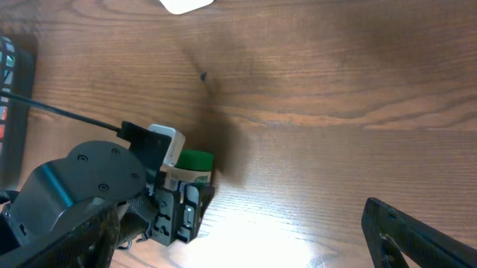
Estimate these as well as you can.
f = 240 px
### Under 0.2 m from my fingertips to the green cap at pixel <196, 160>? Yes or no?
no

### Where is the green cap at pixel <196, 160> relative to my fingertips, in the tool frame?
0.059 m left; 0.110 m down; 0.230 m forward

